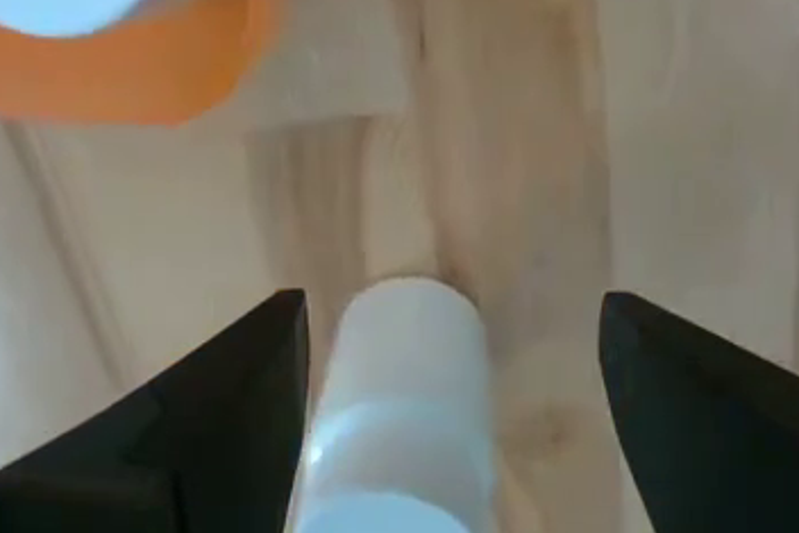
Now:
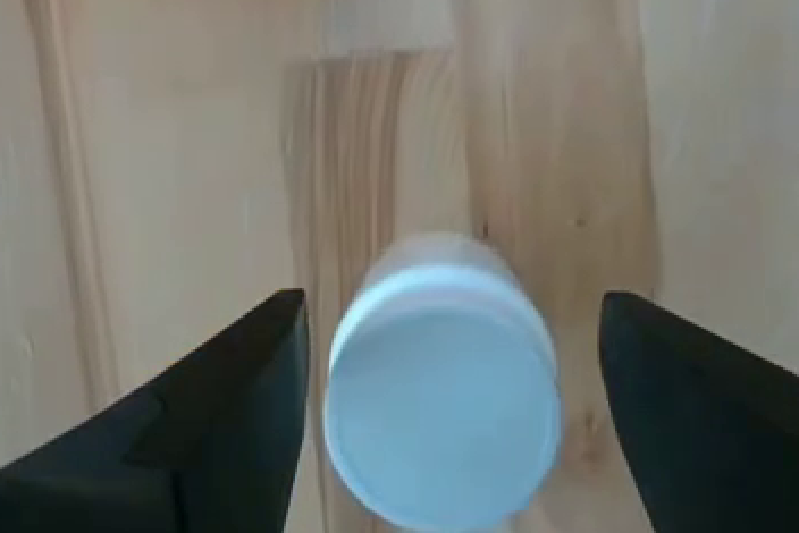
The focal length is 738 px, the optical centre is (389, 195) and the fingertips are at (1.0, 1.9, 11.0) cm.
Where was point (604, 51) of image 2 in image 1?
[565, 110]
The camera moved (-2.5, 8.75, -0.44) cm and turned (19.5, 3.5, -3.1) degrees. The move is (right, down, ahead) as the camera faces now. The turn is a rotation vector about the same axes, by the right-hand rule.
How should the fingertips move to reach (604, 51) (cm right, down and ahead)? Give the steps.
Same point in image 1: (565, 110)
Lens distortion: small
Without the rotation = (565, 110) rotated by (-19.5, -3.5, 3.1) degrees = (518, 373)
Shift in y = 373 - 51 = 322 px
Pixels from centre = 373 - 195 = 178 px
Depth = (focal length * move down - pixels from centre * move ahead) / shift = (738 * 8.75 - 178 * (-0.44)) / 322 = (6457.5 - (-78.32)) / 322 = 6535.82 / 322 = 20.3 cm
Right of the camera = (x - centre x) * depth / focal length = (604 - 389) * 20.3 / 738 = 5.9 cm
Down from the camera = (y - centre y) * depth / focal length = (51 - 195) * 20.3 / 738 = -4.0 cm
Offset = (right, down, depth) - fingertips = (5.9, -4.0, 20.3) - (1.0, 1.9, 11.0) = (4.9, -5.9, 9.3) cm
Between the fingers? no
